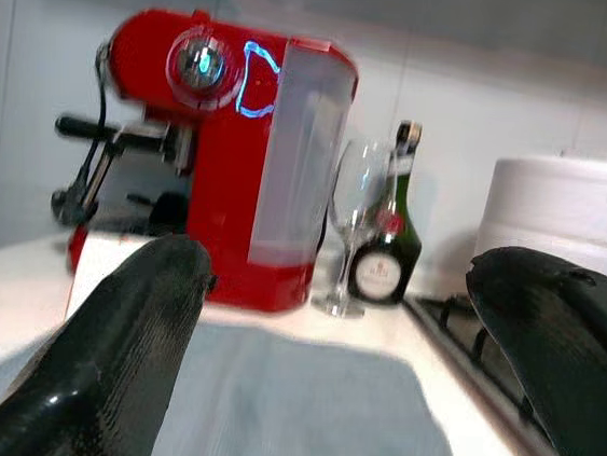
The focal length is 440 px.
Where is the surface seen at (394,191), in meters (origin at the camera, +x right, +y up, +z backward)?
(0.118, 0.048, -0.565)

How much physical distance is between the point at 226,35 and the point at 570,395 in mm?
423

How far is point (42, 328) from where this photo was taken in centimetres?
32.3

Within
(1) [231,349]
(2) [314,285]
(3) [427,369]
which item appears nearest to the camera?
(1) [231,349]

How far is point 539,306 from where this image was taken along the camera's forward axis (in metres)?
0.077

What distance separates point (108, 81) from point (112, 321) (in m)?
0.465

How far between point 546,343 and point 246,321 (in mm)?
361

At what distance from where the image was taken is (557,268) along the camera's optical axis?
0.253 feet

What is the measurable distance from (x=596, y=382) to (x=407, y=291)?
0.580 metres

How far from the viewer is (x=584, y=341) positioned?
67 millimetres

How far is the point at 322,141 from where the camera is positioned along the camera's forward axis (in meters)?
0.461

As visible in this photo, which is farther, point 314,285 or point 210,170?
point 314,285

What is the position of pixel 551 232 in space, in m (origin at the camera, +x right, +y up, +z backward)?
(0.250, -0.004, -0.432)

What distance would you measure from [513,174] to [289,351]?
1.035 feet

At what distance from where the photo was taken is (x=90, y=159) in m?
0.505

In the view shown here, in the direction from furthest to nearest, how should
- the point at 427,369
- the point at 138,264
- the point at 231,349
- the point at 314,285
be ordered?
the point at 314,285 > the point at 427,369 > the point at 231,349 > the point at 138,264

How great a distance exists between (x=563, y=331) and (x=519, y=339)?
0.014 m

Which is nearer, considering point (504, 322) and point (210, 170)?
point (504, 322)

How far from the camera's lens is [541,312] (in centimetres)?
7.7

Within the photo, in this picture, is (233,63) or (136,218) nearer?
(233,63)

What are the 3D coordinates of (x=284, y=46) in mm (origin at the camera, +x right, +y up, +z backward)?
(-19, 177, -421)

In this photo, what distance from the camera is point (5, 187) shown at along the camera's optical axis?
0.648 metres

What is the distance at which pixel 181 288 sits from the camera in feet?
0.284
